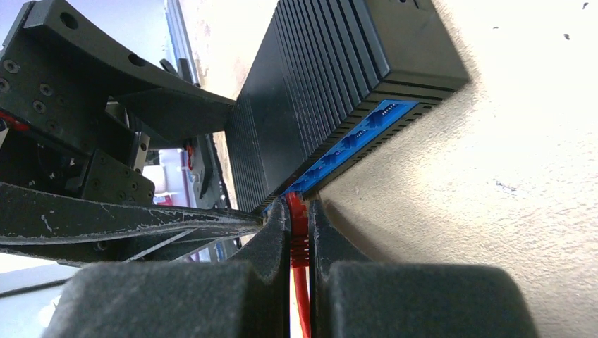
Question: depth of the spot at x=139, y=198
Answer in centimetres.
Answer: about 18.9 centimetres

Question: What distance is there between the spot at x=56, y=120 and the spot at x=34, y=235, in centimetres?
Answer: about 6.0 centimetres

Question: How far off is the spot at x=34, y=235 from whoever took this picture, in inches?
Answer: about 4.4 inches

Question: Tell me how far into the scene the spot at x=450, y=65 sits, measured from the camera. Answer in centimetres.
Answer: about 8.2 centimetres

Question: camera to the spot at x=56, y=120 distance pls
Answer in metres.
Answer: about 0.144 metres

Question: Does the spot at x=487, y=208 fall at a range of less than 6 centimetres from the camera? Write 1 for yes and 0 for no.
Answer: 0

